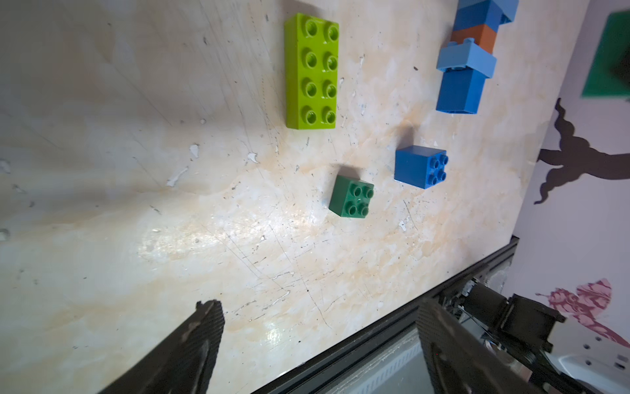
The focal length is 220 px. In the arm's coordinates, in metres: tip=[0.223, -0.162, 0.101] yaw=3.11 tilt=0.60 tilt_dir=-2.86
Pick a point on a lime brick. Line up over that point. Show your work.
Lime brick: pixel (312, 71)
Going straight down, the gripper lands at: (252, 229)
Error right in the picture ≈ 0.041 m
Error up in the picture ≈ 0.103 m
Picture right, in the arm's axes = (cos(yaw), sin(yaw)) = (cos(3.11), sin(3.11)) = (-1.000, 0.032)
Picture up, in the arm's axes = (-sin(yaw), cos(yaw)) = (-0.032, -1.000)
Move = error right * picture right + error up * picture up = 0.041 * (-1.000, 0.032) + 0.103 * (-0.032, -1.000) = (-0.044, -0.102) m
Goal = tip + move = (0.223, -0.162) + (-0.044, -0.102) = (0.179, -0.264) m
Distance to move = sqrt((-0.044)^2 + (-0.102)^2) = 0.111 m
Lined up before the move (within 0.02 m)? 0.111 >= 0.02, so no
